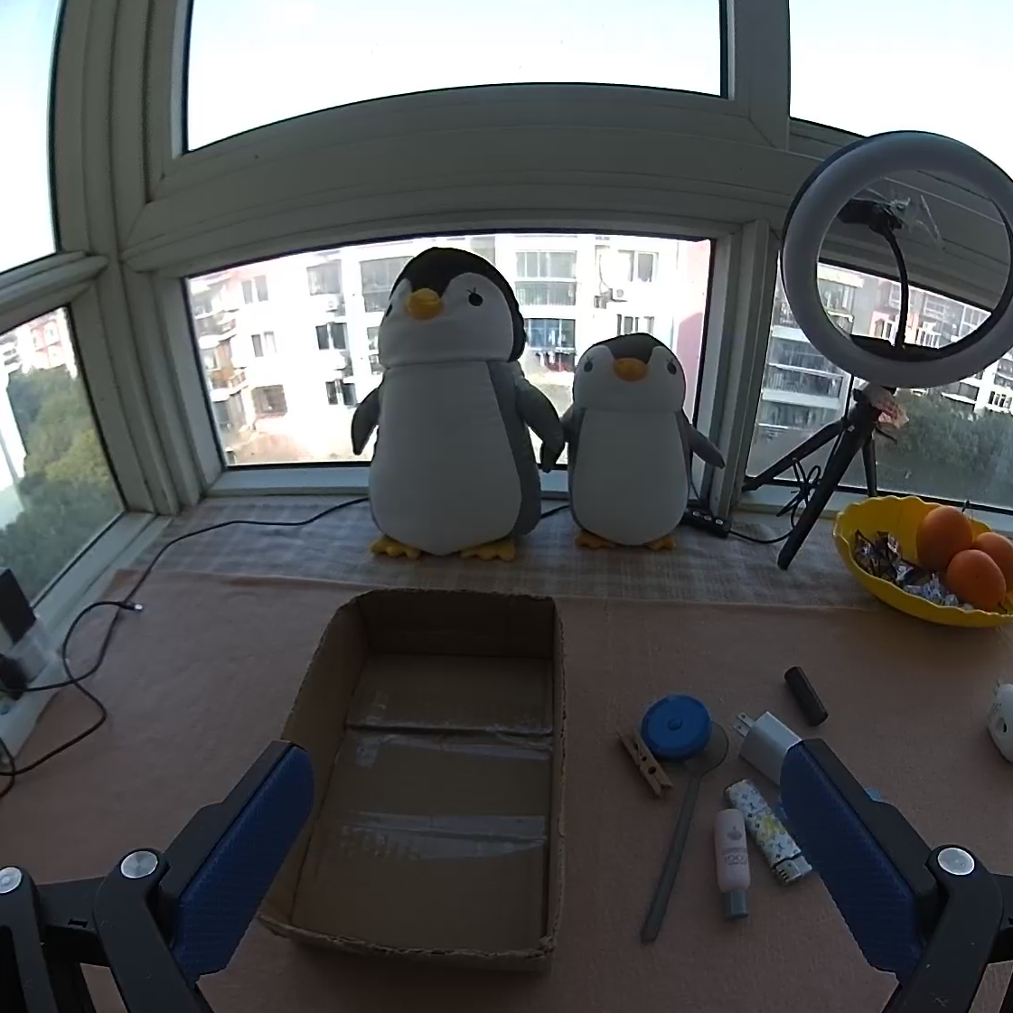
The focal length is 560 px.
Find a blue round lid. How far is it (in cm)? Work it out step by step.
Location: (677, 721)
Opposite edges: (643, 738), (709, 716)
Apparent size = √((709 - 643)² + (738 - 716)²) = 70 px
True size ≈ 4.9 cm
Distance from the camera = focal length · true size / apparent size = 560 · 4.9 / 70 = 39.2 cm
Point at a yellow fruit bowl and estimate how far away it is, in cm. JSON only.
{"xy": [887, 513], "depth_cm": 57.6}
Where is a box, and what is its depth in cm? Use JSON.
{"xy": [426, 713], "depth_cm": 39.7}
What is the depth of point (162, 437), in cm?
58.9
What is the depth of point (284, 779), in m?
0.093
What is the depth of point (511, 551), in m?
0.564
